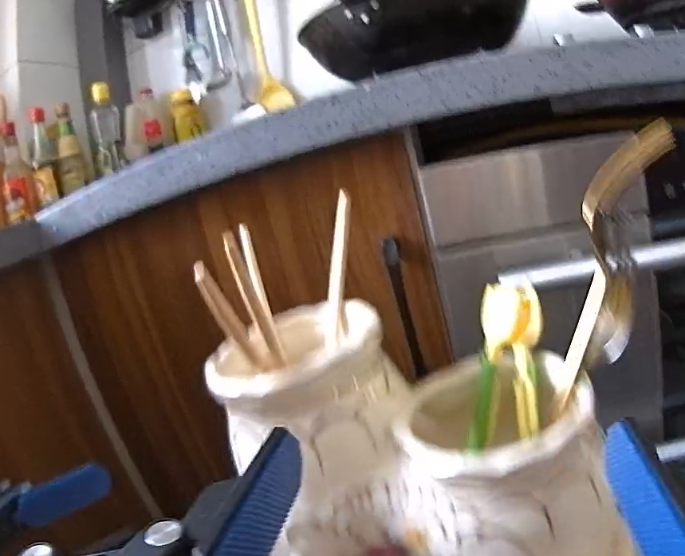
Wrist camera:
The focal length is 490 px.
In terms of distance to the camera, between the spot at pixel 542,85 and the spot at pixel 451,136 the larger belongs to the spot at pixel 451,136.
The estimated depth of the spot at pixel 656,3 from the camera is 51.3 centimetres.
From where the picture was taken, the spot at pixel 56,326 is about 56.2 centimetres away.
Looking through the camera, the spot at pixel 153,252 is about 51.7 centimetres away.
